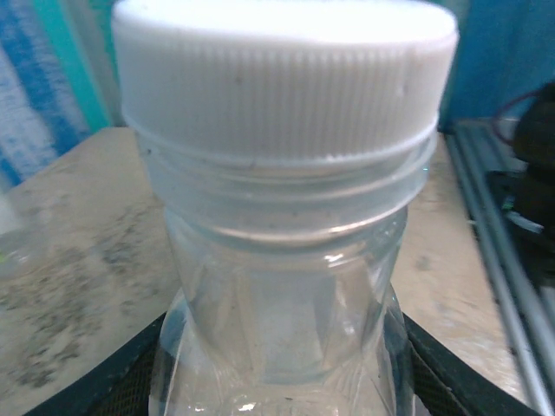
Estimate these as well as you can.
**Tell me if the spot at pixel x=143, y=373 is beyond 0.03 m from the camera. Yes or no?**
Yes

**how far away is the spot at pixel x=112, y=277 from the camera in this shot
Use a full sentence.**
The z-distance from the camera to the spot at pixel x=112, y=277 is 0.382 m.

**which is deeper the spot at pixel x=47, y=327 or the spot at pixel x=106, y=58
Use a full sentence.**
Between the spot at pixel x=47, y=327 and the spot at pixel x=106, y=58, the object deeper in the scene is the spot at pixel x=106, y=58.

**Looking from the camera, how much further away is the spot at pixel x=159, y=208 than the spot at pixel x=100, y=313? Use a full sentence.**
The depth of the spot at pixel x=159, y=208 minus the depth of the spot at pixel x=100, y=313 comes out to 0.143 m.

